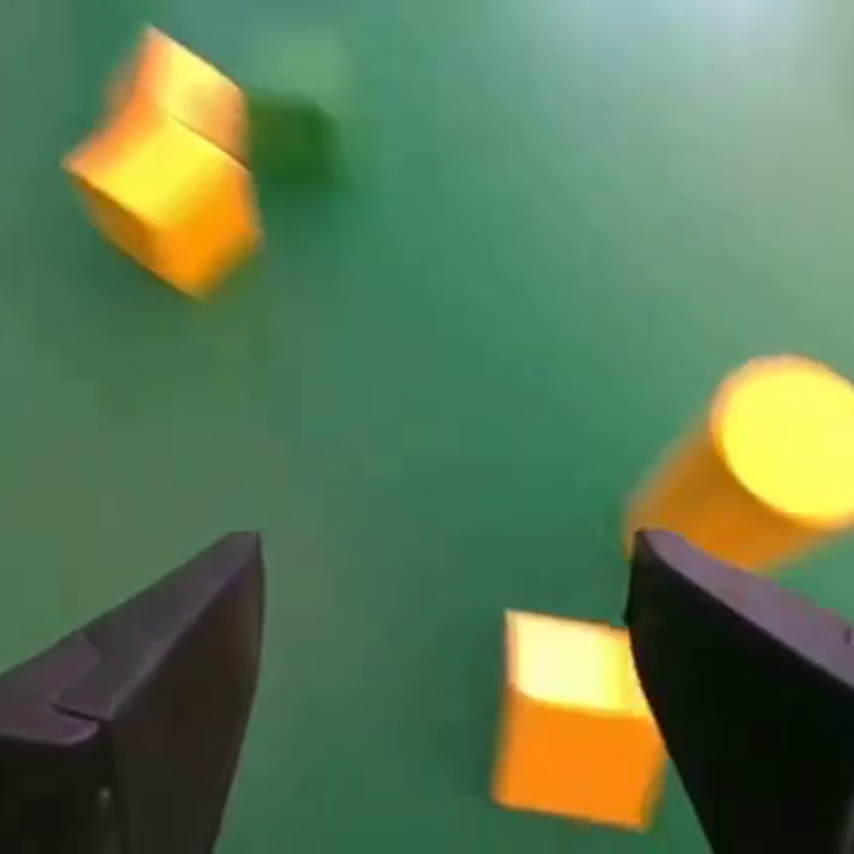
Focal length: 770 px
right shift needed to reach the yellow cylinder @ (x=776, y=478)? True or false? True.
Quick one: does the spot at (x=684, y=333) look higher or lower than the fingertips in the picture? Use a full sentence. The spot at (x=684, y=333) is higher in the picture.
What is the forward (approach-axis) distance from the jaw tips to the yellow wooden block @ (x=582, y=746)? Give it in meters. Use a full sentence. The approach depth from the fingertips to the yellow wooden block @ (x=582, y=746) is about 0.026 m.
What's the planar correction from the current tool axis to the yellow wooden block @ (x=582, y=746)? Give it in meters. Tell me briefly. Move 0.030 m to the right and 0.057 m down.
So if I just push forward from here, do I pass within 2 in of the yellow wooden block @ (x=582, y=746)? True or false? False.
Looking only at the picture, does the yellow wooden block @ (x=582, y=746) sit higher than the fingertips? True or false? False.
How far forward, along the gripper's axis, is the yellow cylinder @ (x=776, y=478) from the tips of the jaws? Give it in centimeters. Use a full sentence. Moving straight along its axis, the tool tip reaches the level of the yellow cylinder @ (x=776, y=478) after 2.2 cm.
